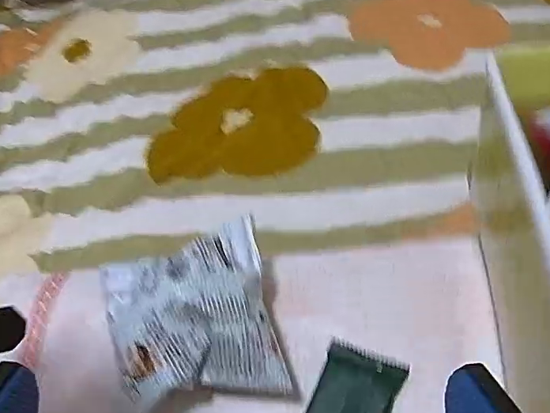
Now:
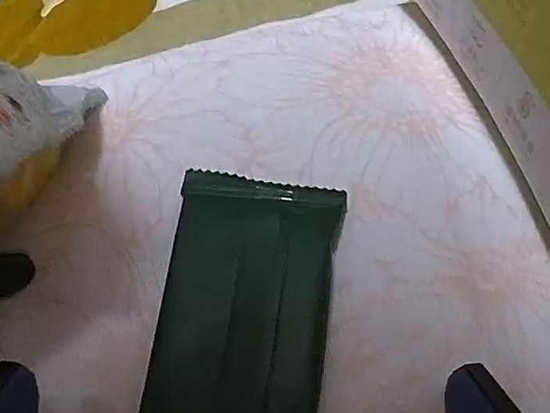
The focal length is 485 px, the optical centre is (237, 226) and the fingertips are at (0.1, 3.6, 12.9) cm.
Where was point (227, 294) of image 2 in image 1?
[338, 411]
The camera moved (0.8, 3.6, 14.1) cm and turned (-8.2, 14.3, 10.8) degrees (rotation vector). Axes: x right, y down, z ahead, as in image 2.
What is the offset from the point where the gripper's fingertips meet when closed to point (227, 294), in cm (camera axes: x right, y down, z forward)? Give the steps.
Match in image 1: (338, 411)
Lens distortion: too large to triangulate
Depth by eye ~ 13.2 cm
Right of the camera = (x - centre x) * depth / focal length = (227 - 237) * 13.2 / 485 = -0.3 cm
Down from the camera = (y - centre y) * depth / focal length = (294 - 226) * 13.2 / 485 = 1.9 cm
Offset = (right, down, depth) - fingertips = (-0.3, 1.9, 13.2) - (0.1, 3.6, 12.9) = (-0.4, -1.7, 0.3) cm
Between the fingers? maybe
